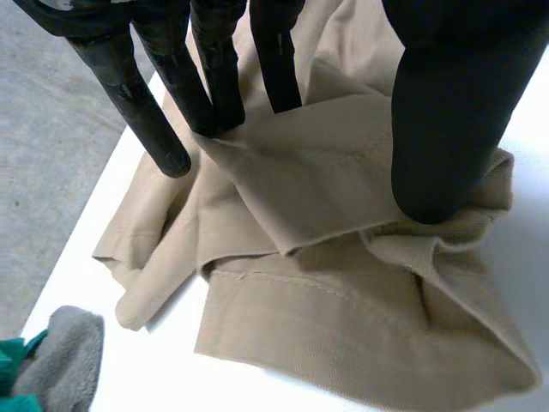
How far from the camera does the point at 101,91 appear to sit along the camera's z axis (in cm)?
66.0

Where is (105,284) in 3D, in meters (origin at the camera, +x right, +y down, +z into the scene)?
(-0.192, 0.085, 0.378)

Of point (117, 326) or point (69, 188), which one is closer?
point (117, 326)

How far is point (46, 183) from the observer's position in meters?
0.620

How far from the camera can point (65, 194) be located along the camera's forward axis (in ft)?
2.106

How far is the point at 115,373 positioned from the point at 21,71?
0.570m

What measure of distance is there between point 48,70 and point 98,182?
0.213 m

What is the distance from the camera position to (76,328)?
0.319m

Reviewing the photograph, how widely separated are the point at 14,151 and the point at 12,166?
27mm

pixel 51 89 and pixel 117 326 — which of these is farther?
pixel 51 89

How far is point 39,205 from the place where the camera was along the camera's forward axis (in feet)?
2.022

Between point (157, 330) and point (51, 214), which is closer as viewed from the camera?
point (157, 330)

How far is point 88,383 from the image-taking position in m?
0.287

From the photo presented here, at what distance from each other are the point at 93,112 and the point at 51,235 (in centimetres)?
25.2

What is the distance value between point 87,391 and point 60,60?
1.924 ft

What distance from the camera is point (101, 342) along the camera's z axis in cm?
31.1

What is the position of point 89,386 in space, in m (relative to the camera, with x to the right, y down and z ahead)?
(-0.159, 0.152, 0.285)

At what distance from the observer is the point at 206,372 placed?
205 millimetres

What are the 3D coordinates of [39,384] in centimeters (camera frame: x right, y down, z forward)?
(-21.1, 15.7, 30.0)

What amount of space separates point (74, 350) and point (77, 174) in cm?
44.1

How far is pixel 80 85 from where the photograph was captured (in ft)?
2.084
